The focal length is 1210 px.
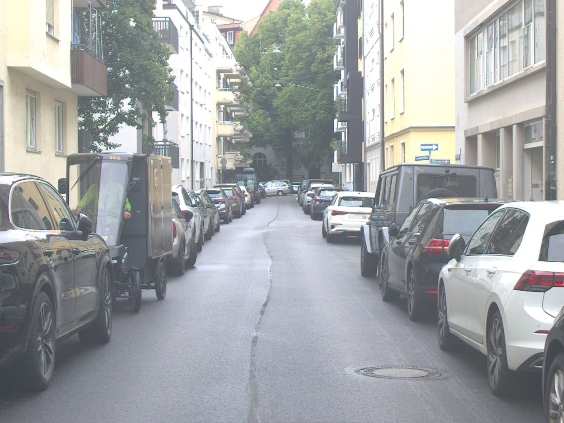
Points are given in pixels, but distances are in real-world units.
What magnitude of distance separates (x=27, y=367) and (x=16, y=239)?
91cm

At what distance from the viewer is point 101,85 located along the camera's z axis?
3417cm

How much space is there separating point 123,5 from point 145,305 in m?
25.8

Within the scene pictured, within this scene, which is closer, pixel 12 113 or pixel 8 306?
pixel 8 306

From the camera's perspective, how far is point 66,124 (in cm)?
3417

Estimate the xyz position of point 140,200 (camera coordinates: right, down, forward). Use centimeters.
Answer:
(-186, -14, 1585)

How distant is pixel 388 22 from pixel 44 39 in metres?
43.7

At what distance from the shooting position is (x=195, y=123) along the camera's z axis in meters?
79.0

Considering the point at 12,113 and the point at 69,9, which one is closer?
the point at 12,113

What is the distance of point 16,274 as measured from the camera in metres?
8.31

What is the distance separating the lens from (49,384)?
8.93 metres

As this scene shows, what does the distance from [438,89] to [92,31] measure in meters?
18.9

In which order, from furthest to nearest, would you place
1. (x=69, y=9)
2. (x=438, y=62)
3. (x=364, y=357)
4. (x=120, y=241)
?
(x=438, y=62), (x=69, y=9), (x=120, y=241), (x=364, y=357)

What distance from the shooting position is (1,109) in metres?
26.6

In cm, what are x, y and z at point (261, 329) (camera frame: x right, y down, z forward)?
(-22, 126, 1306)

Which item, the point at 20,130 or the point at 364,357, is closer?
the point at 364,357

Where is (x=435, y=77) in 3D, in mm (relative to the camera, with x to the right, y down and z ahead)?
(6585, -5733, 51764)

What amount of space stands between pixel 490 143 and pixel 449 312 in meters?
21.2

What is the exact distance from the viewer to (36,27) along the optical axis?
89.3ft

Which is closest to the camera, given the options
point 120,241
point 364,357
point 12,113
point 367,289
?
point 364,357

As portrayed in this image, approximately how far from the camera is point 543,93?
2641 cm

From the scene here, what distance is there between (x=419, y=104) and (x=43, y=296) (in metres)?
44.9

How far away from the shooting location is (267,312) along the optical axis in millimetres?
14838
